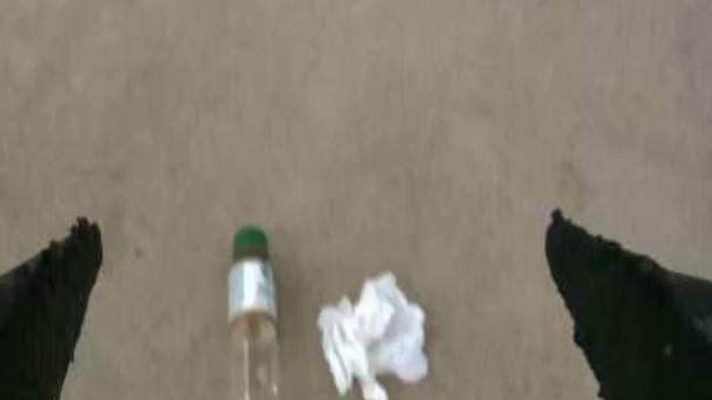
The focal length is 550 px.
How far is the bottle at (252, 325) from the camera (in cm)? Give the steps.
Real span ~ 5.0 cm
Opposite edges: (230, 326), (278, 324)
Apparent span = sqrt((278 - 230)**2 + (326 - 324)**2) = 48 px
Depth = focal length * real span / apparent span = 550 * 5.0 / 48 = 57.3 cm
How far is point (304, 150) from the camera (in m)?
0.725
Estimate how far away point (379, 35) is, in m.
0.823
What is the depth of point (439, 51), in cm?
80.7
